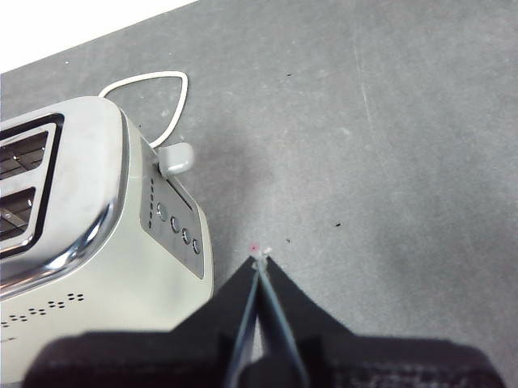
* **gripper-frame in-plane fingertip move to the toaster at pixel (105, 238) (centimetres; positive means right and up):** -9.3, -3.0
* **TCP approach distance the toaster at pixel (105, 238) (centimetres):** 7.4
